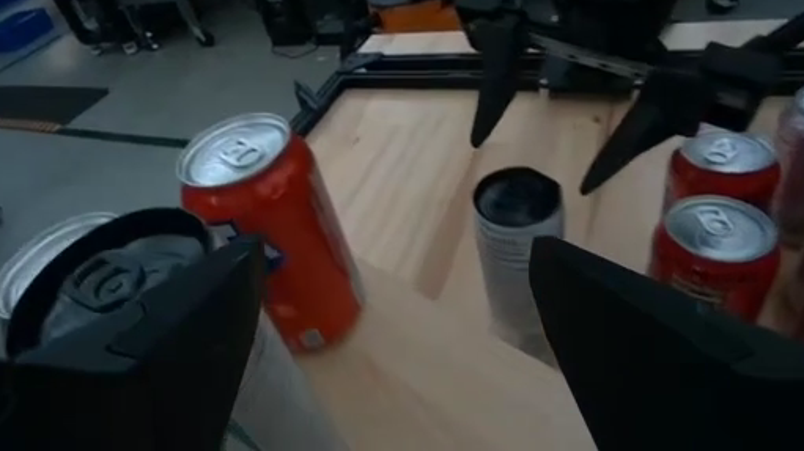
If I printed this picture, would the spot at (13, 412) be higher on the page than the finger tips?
no

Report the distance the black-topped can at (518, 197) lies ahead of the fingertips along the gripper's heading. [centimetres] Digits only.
20.4

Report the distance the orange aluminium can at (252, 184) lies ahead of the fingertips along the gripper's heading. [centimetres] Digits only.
10.6

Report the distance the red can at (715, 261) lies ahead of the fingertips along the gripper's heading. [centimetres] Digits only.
16.0

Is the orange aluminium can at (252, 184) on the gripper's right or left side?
left

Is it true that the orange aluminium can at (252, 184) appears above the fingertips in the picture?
yes

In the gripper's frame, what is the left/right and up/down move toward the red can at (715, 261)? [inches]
right 7.7; down 3.6

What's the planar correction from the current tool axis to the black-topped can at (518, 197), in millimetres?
right 93; down 70

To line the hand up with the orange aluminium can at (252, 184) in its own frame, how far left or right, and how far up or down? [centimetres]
left 5.4; down 2.4

